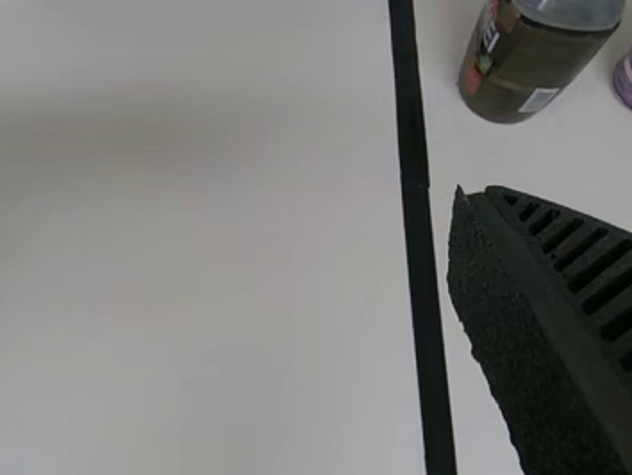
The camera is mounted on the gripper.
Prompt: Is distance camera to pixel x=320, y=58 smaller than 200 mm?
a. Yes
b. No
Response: b

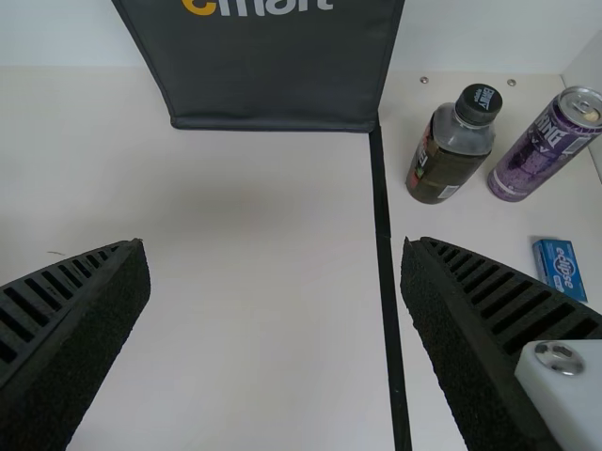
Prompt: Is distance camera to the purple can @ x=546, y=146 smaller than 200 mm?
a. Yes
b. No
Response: b

